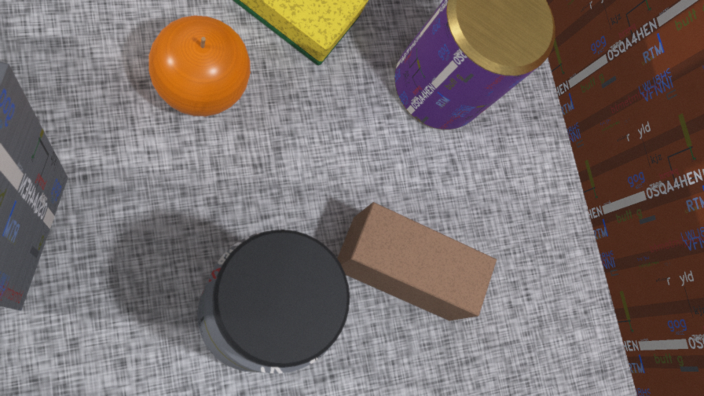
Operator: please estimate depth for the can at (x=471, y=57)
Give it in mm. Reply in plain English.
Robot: Approximately 410 millimeters.
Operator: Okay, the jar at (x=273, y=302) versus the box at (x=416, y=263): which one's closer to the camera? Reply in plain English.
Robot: The jar, by the look of it.
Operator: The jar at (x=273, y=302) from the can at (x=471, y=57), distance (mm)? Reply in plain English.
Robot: approx 192 millimeters
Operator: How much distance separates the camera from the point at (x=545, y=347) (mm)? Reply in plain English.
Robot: Roughly 494 millimeters from the viewpoint.
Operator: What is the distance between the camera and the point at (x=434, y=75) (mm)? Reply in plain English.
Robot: About 450 millimeters from the camera.
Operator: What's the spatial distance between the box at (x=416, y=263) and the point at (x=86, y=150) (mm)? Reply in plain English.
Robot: Close to 227 millimeters.
